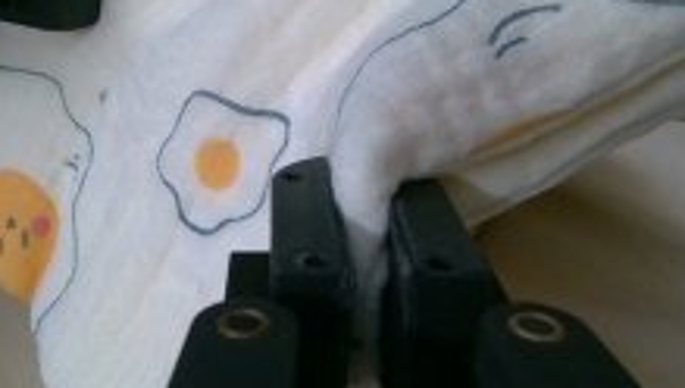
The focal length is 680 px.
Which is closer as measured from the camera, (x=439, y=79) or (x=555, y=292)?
(x=439, y=79)

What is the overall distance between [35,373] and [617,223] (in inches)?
7.29

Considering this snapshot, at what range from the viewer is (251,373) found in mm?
62

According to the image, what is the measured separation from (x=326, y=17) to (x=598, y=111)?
4.7 centimetres

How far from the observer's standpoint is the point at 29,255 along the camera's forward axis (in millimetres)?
169

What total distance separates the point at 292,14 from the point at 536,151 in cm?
5.1

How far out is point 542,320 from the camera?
0.07 meters

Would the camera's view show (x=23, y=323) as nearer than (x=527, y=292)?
No

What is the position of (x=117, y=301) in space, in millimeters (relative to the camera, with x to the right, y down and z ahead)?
(-47, 23, 140)

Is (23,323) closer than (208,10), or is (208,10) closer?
(208,10)

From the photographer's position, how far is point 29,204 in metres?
0.17

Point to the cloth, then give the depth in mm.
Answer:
(370, 179), 94 mm

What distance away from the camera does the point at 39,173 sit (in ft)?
0.56

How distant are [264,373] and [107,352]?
0.289ft

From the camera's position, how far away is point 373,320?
0.299ft

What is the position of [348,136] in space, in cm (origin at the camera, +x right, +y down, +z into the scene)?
(0.1, -0.8, 9.7)

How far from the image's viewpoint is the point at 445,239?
3.22 inches

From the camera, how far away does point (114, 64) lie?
159mm
